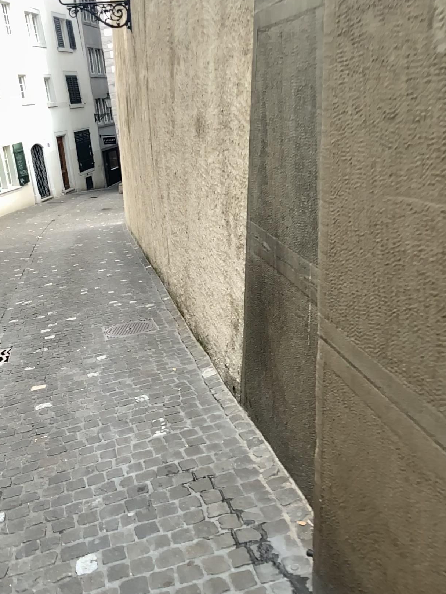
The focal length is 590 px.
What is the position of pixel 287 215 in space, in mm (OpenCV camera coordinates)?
(238, -301, 2186)

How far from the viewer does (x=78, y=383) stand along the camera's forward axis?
423 cm

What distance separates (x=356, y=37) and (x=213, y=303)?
2.76 m

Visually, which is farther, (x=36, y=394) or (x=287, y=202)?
(x=36, y=394)

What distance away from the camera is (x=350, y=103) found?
1.27 metres

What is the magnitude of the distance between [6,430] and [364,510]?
275cm

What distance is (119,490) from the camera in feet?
8.97

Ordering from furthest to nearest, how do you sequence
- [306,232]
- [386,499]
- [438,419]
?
1. [306,232]
2. [386,499]
3. [438,419]

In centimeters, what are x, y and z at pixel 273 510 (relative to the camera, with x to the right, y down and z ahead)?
(21, 89, 243)

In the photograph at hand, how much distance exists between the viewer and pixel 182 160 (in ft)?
15.4

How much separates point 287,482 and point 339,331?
1336mm

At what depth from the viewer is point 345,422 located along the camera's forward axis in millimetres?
1508

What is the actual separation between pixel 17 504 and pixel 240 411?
1320 millimetres

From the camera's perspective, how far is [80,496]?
8.94 feet

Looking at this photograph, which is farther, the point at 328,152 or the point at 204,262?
the point at 204,262

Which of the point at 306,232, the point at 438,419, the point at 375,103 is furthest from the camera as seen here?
the point at 306,232

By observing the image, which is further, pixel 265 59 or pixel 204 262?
pixel 204 262

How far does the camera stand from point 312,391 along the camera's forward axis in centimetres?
223

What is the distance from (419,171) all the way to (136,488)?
7.13ft

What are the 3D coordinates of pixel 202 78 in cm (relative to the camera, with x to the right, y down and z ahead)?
(-13, -137, 371)

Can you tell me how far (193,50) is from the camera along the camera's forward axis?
3903 millimetres

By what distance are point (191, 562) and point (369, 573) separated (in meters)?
0.91

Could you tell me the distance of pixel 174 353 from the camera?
185 inches
